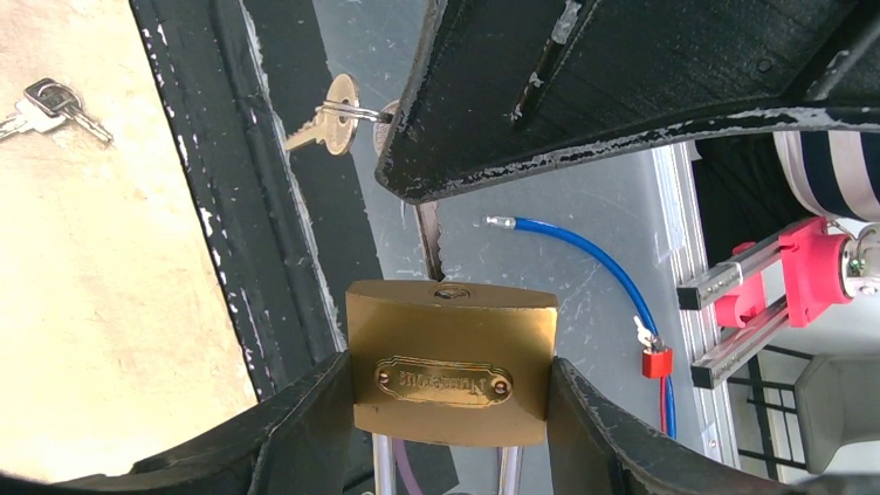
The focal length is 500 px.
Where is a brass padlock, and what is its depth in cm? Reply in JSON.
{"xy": [451, 339], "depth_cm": 13.3}
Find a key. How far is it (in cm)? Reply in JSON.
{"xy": [27, 119], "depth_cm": 26.5}
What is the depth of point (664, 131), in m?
0.086
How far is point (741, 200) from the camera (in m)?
0.850
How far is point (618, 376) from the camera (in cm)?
56.6
